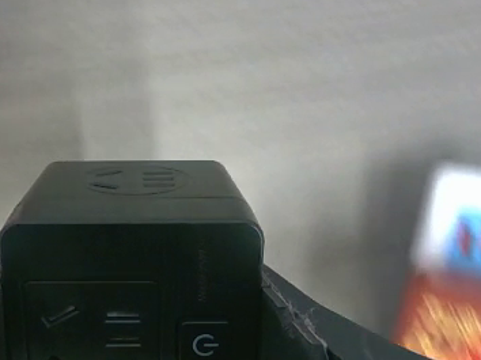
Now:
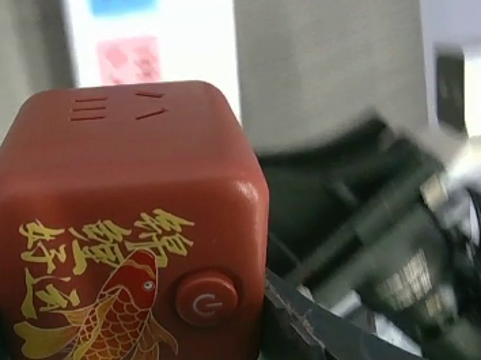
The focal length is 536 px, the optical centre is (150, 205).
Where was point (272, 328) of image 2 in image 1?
on the gripper
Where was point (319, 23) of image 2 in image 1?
out of view
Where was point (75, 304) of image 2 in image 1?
moved
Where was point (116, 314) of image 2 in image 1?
moved
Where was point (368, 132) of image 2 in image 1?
out of view
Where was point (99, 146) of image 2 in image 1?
moved
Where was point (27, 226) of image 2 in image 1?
moved
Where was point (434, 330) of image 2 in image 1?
out of view
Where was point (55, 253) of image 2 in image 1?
moved
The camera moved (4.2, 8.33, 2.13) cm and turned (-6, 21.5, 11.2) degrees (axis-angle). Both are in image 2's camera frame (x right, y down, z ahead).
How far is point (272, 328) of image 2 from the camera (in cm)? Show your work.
Match in image 1: it moves with the camera, so can't triangulate
Estimated depth ≈ 10.4 cm
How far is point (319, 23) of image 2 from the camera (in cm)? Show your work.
Match in image 1: out of view, so can't triangulate
Estimated depth ≈ 41.6 cm
